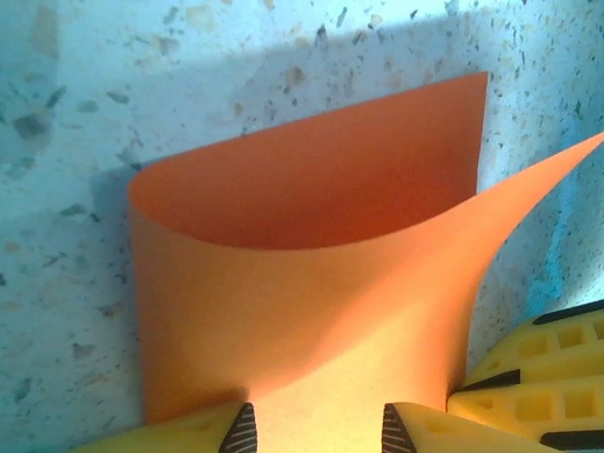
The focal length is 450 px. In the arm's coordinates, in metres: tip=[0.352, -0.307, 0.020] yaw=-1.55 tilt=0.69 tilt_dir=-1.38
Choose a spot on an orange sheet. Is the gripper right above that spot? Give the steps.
Orange sheet: pixel (314, 253)
Going straight down, the gripper lands at: (292, 401)
Offset right in the picture ≈ 0.002 m
Offset up in the picture ≈ 0.036 m
Picture right, in the arm's axes = (cos(yaw), sin(yaw)) = (cos(-1.55), sin(-1.55)) = (0.021, -1.000)
Picture up, in the arm's axes = (-sin(yaw), cos(yaw)) = (1.000, 0.021)
Move = offset right * picture right + offset up * picture up = 0.002 * (0.021, -1.000) + 0.036 * (1.000, 0.021) = (0.036, -0.001) m
Goal = tip + move = (0.352, -0.307) + (0.036, -0.001) = (0.388, -0.308) m
Length of the move = sqrt(0.036^2 + (-0.001)^2) = 0.036 m
Lined up (within 0.02 m)? 0.036 >= 0.02, so no
